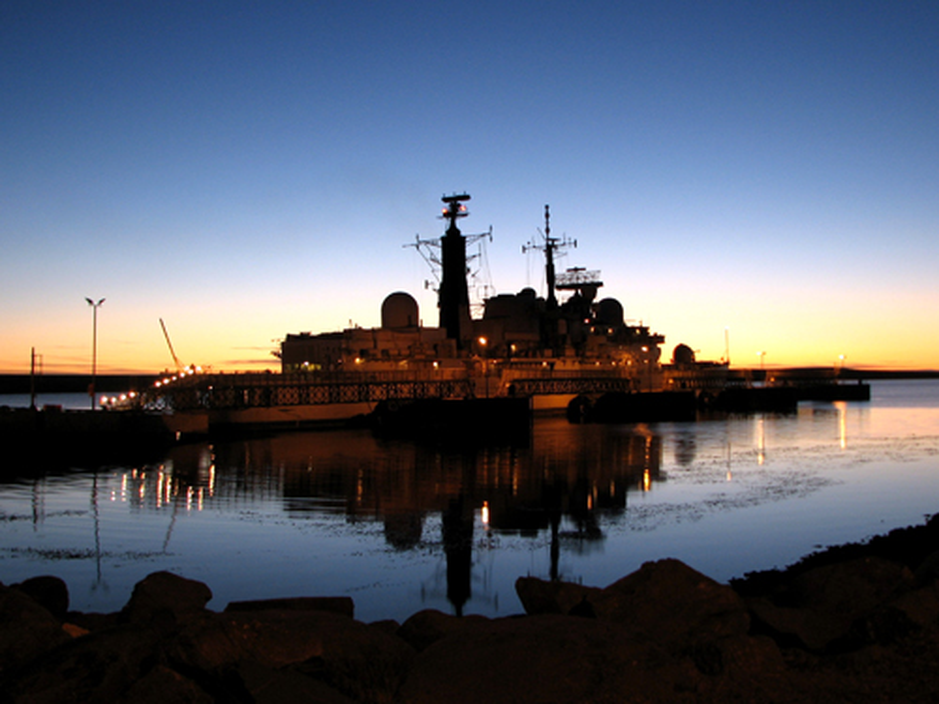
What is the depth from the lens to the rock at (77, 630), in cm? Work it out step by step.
Edges: (63, 623), (89, 633)
Actual size across the view ≈ 29.5 cm
Apparent size = √((89 − 63)² + (633 − 623)²) = 28 px
Focal length ≈ 760 px
Distance from the camera = focal length × actual size ÷ apparent size = 760 × 29.5 ÷ 28 = 800.7 cm
